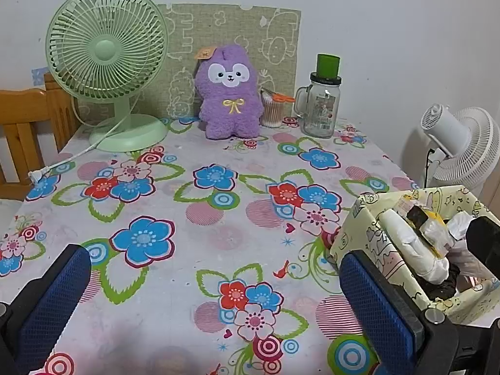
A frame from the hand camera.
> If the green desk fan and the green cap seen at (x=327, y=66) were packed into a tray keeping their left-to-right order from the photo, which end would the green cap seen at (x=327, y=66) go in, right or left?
right
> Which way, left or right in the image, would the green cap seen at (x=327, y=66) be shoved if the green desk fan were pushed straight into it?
right
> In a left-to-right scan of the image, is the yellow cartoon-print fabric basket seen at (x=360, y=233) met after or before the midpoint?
after
